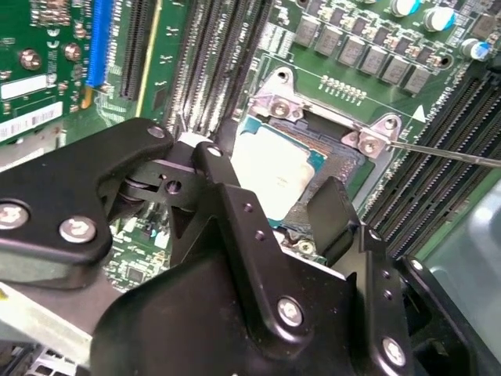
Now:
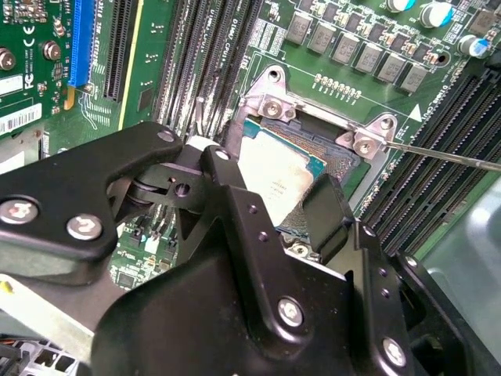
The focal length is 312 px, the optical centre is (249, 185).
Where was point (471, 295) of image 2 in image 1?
[473, 292]
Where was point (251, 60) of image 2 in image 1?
[260, 62]
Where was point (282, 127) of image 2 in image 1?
[289, 126]
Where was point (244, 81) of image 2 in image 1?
[253, 82]
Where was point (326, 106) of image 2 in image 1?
[332, 106]
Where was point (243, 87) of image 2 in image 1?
[253, 87]
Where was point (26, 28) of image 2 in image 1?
[50, 31]
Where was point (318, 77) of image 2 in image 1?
[324, 78]
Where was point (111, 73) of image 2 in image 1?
[127, 73]
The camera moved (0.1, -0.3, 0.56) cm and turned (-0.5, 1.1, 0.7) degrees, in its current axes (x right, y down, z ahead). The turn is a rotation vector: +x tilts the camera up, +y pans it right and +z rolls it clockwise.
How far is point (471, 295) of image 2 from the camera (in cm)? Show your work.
In image 1: (473, 292)
Lens distortion: small
With the camera's turn undone = (473, 292) rotated by (0.5, -1.1, -0.7) degrees = (465, 285)
Disparity in y = 285 − 295 = -10 px
Pixels from centre = 285 − 185 = 100 px
Depth = (focal length × move down − pixels from centre × move ahead) / disparity = (312 × (-0.3) − 100 × 0.56) / (-10) = (-93.6 − 56) / (-10) = -149.6 / (-10) = 15.0 cm
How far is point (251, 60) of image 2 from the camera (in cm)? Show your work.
In image 1: (260, 62)
Lens distortion: small
With the camera's turn undone = (260, 62) rotated by (0.5, -1.1, -0.7) degrees = (253, 59)
Disparity in x = 253 − 251 = 2 px, too small to triangulate
Depth ≈ 13.7 cm
